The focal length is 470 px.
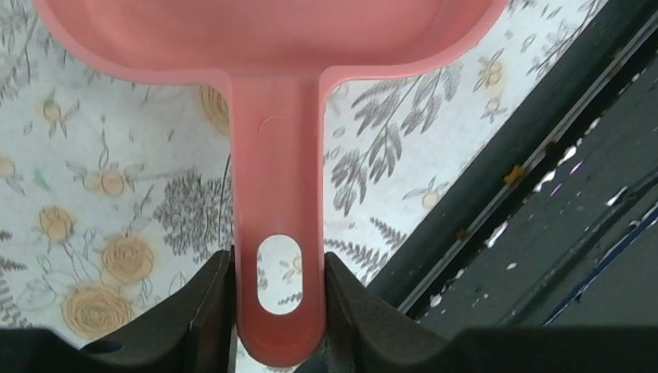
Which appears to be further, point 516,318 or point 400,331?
point 516,318

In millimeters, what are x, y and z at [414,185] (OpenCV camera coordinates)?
(41, 0, 232)

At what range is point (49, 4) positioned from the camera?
12.2 centimetres

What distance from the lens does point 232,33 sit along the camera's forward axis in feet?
0.492

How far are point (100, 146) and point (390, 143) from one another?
136 millimetres

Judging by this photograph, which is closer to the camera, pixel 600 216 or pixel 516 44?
pixel 516 44

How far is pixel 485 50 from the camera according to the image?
0.211 metres

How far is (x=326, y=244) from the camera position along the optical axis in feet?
0.786

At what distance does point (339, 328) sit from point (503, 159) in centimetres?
17.6

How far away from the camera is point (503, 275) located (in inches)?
10.08

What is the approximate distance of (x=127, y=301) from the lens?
0.795ft

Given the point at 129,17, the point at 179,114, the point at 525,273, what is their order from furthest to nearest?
1. the point at 525,273
2. the point at 179,114
3. the point at 129,17

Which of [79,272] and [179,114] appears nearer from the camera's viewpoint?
[179,114]

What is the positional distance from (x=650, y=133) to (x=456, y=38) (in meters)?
0.154

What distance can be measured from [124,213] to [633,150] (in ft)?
0.815

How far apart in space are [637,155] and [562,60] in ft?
0.208

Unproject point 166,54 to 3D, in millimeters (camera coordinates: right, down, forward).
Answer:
(-54, -43, 149)

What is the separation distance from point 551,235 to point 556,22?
0.105 m

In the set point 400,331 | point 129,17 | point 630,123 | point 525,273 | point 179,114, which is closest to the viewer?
point 400,331

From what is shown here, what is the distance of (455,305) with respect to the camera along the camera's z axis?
0.261 m

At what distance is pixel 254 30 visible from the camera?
0.150 m

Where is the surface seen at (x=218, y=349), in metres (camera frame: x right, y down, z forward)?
(-0.022, 0.033, 0.091)

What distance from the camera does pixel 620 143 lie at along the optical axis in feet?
0.765
